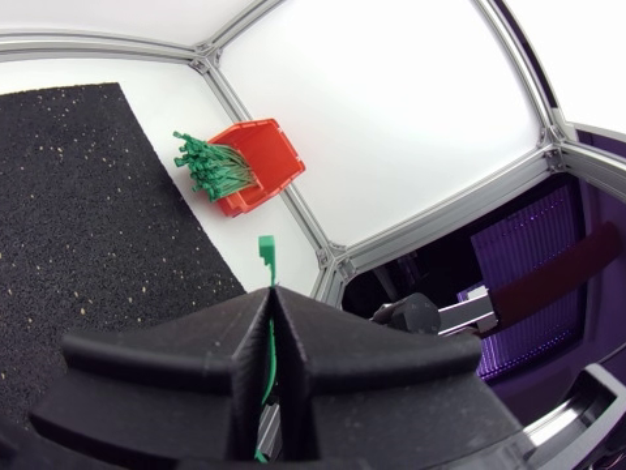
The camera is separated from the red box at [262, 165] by 67cm.
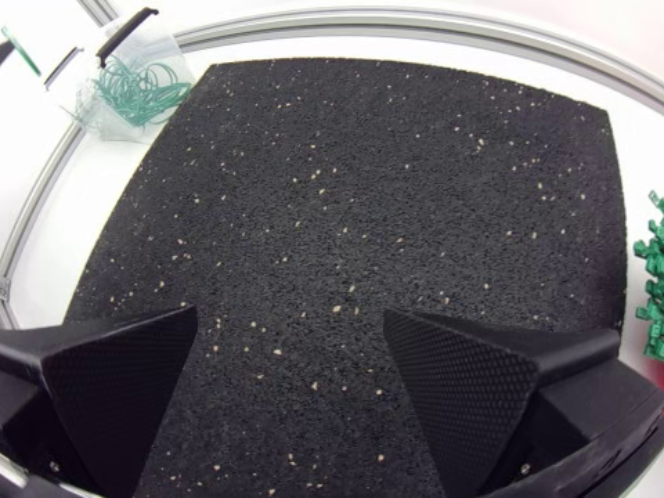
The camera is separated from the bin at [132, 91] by 35cm.
